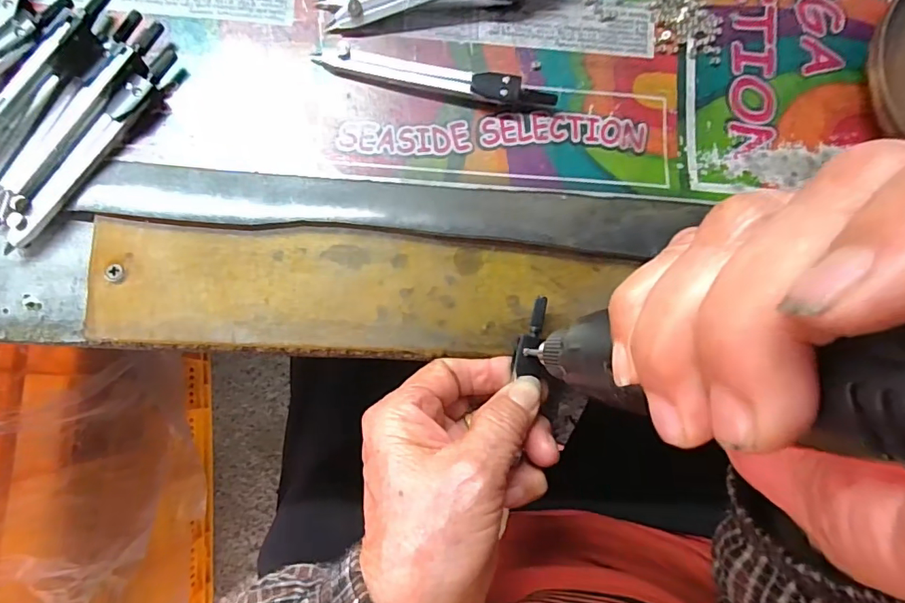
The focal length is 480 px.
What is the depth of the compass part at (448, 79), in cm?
22.8
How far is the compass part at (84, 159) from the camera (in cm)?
21.9
